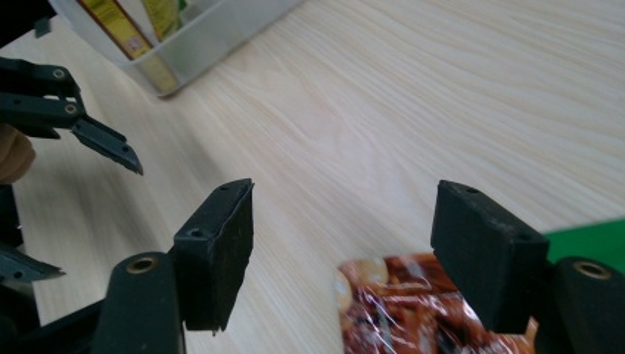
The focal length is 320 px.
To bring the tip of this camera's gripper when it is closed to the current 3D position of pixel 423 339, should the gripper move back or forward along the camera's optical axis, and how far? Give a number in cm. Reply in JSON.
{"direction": "forward", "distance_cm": 4.3}

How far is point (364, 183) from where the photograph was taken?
8.57 inches

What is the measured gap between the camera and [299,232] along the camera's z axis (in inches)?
8.29

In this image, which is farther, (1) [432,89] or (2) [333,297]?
(1) [432,89]

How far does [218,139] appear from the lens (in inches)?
10.59

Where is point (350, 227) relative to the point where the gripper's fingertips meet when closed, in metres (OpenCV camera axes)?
(0.015, 0.026, 0.092)

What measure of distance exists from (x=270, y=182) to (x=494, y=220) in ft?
0.586

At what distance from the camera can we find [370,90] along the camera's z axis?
0.257m

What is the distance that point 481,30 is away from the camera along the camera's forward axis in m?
0.262

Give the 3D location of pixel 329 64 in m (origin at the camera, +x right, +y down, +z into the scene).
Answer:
(0.015, -0.100, 0.283)

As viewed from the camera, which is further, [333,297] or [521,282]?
[333,297]

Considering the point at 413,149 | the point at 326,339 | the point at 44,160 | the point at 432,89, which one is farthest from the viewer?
the point at 44,160

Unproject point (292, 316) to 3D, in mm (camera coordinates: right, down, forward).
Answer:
(-11, 81, 186)

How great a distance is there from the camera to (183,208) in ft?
0.793

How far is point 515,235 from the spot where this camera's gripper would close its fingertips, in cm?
5.7

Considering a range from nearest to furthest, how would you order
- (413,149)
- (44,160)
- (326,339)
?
(326,339), (413,149), (44,160)

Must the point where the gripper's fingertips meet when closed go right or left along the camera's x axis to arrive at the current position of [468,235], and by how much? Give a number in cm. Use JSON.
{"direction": "right", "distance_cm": 3.0}

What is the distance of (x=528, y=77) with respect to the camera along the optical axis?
229mm

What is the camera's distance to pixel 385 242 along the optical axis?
195mm

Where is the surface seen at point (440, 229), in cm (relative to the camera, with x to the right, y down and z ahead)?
(3.7, 1.5, 9.3)

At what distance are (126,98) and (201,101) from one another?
0.307 ft

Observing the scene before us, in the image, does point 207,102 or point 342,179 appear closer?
point 342,179

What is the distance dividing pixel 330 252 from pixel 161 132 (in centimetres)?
19.5

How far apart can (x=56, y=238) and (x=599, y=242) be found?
0.366 metres

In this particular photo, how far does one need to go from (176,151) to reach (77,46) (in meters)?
0.267

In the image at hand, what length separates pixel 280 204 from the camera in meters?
0.224

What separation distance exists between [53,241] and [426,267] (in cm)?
28.3
